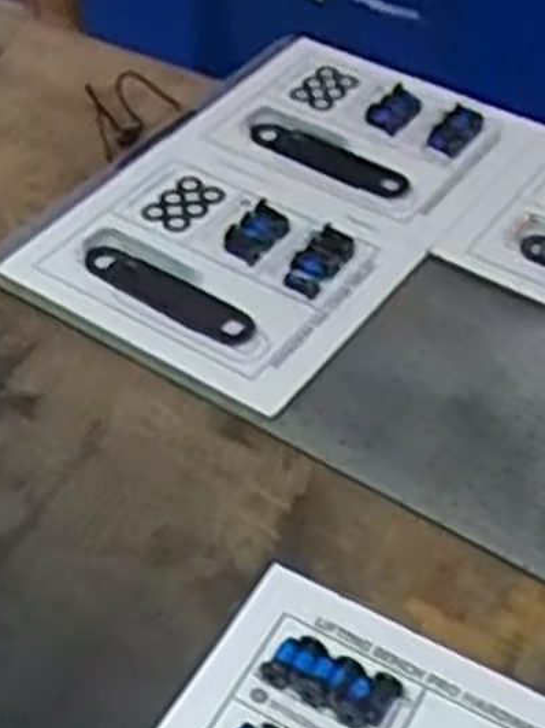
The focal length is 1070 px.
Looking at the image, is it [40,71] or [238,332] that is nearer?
[238,332]

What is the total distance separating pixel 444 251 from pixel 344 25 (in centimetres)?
121.5

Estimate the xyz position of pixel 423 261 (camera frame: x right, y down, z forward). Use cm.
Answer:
(10.2, -7.0, 74.1)

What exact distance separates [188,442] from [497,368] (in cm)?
20.1

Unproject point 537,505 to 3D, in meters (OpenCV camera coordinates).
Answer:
(0.146, 0.079, 0.601)

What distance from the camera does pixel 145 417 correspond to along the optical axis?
2.060 feet

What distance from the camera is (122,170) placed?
80.1 centimetres

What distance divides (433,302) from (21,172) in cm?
32.7

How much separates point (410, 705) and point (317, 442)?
6.80 inches

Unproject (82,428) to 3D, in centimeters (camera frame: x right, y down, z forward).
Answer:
(-11.3, 3.8, 62.4)

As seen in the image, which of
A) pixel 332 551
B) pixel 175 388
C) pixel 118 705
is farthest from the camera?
pixel 175 388

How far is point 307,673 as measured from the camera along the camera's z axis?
50.1 centimetres

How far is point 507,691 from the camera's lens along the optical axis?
0.513m

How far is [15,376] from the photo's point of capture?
0.652m

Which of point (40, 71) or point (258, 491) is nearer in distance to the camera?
point (258, 491)

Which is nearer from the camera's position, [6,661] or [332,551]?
[6,661]

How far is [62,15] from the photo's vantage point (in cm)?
202.9

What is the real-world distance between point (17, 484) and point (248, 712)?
190mm

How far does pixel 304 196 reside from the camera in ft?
2.564

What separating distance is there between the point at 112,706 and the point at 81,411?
19.4 cm

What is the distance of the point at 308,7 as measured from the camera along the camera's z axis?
1859 millimetres

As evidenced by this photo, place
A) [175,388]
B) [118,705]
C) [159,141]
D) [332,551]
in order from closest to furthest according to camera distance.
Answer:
[118,705], [332,551], [175,388], [159,141]

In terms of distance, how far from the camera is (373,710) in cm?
49.3
